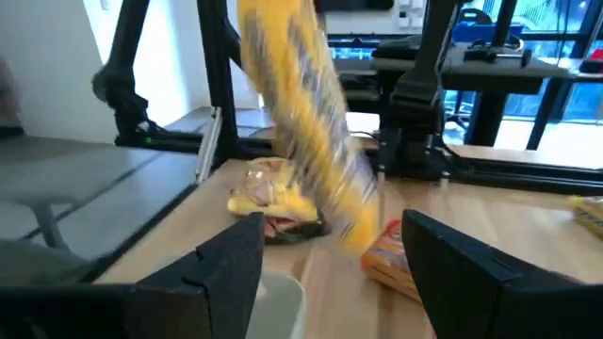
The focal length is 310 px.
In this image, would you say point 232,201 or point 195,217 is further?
point 195,217

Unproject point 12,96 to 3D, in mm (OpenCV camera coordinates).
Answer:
(-2901, -725, 2986)

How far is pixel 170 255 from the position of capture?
377 millimetres

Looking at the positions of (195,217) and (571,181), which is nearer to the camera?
(195,217)

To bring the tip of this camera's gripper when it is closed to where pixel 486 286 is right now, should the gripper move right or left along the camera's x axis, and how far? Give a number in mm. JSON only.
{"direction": "right", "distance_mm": 26}

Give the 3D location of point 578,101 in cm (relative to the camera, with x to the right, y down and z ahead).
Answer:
(274.0, -69.5, 305.6)

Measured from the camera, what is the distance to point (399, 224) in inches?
14.98

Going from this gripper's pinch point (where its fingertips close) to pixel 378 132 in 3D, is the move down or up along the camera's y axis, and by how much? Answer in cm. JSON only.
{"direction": "up", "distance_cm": 10.6}

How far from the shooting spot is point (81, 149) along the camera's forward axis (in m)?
2.896

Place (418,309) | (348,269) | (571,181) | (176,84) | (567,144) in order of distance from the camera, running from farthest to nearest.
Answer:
(176,84) > (567,144) > (571,181) > (348,269) > (418,309)

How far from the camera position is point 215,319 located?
0.063 meters

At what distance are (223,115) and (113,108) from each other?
0.269 m

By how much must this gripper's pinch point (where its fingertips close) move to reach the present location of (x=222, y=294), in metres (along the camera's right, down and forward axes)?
(-0.029, 0.008, -0.043)

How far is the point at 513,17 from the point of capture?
1.085 m

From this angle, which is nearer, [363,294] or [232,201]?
[363,294]

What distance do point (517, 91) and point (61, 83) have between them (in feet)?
11.592

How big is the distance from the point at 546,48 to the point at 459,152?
10.700ft

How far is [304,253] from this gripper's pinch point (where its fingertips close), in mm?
291

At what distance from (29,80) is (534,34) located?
15.893ft

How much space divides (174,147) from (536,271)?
703 mm

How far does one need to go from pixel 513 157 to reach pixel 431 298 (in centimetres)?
66.4

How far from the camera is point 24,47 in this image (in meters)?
2.702

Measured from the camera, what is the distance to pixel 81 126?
3.009 metres

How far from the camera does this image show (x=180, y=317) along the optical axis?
49 millimetres

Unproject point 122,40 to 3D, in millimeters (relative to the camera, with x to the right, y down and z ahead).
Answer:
(-380, -267, 622)

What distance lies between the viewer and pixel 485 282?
0.062 m

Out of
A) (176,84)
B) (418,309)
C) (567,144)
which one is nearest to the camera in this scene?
(418,309)
